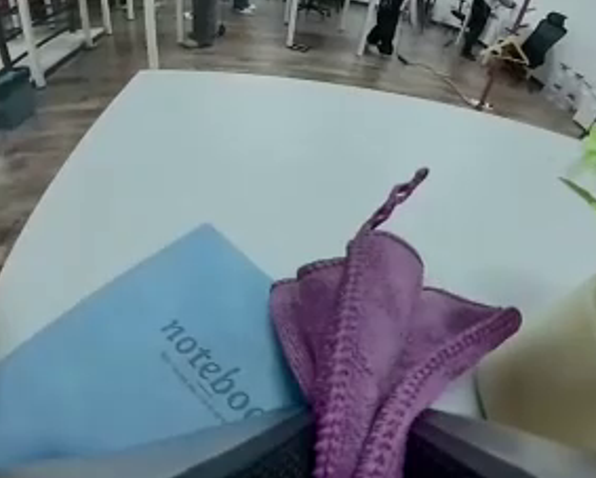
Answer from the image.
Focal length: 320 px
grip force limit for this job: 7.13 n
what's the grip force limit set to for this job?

the grip force limit is 7.13 n.

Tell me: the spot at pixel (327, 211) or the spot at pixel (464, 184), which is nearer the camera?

spot at pixel (327, 211)

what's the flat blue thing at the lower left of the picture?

a blue notebook

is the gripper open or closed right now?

closed on something

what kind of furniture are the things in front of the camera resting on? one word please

table

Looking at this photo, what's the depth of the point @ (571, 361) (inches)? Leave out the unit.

3.5

